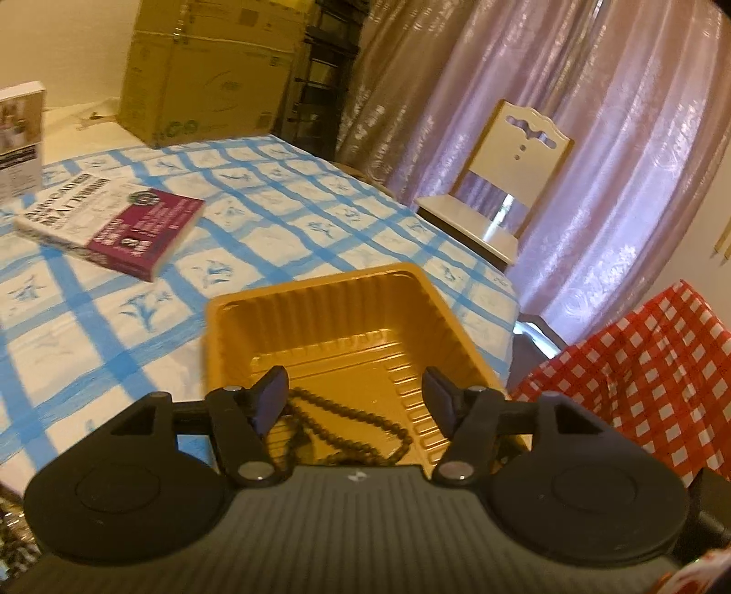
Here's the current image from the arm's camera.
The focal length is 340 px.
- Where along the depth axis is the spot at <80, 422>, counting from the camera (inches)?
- About 7.5 inches.
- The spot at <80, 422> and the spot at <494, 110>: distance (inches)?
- Roughly 61.5 inches in a straight line.
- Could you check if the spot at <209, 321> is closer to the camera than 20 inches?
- yep
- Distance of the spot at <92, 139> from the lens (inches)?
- That's 22.3 inches.
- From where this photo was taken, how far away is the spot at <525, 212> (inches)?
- Roughly 52.1 inches.
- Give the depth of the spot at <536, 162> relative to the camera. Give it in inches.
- 47.1 inches.
